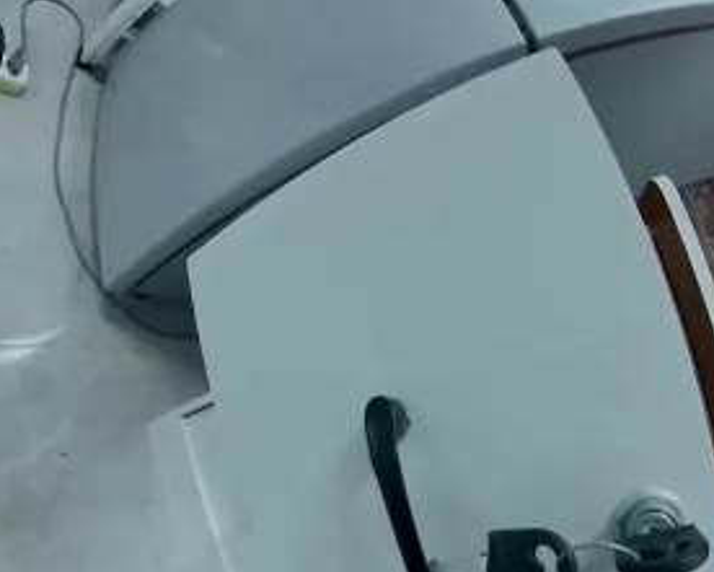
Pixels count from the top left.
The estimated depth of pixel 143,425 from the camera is 59.2 centimeters.
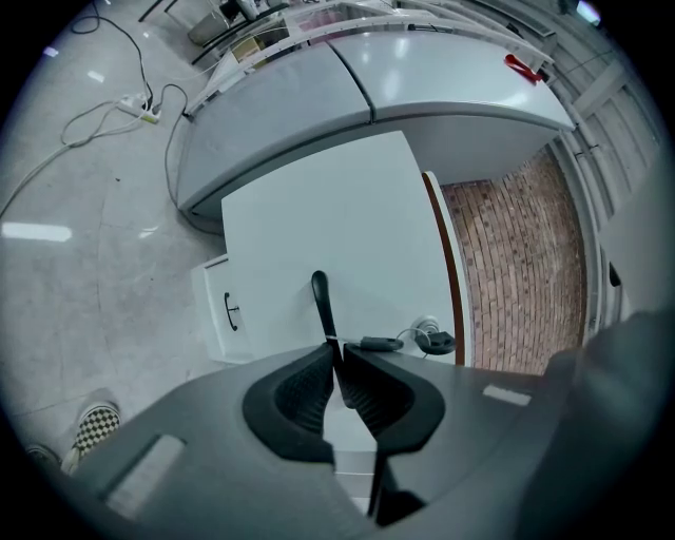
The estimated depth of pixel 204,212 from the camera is 49.7 centimeters.
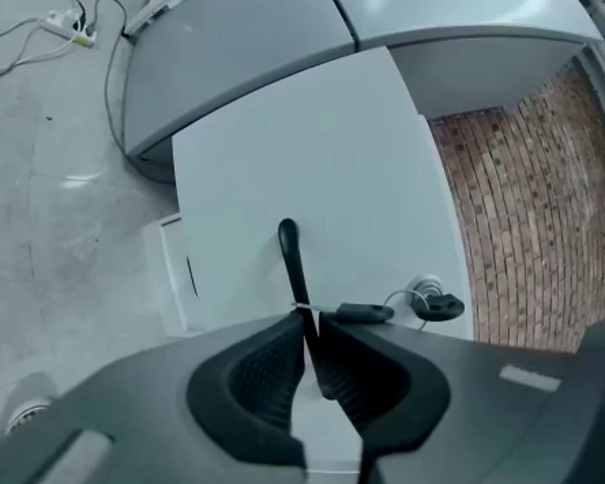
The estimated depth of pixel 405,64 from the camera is 34.4 centimeters.
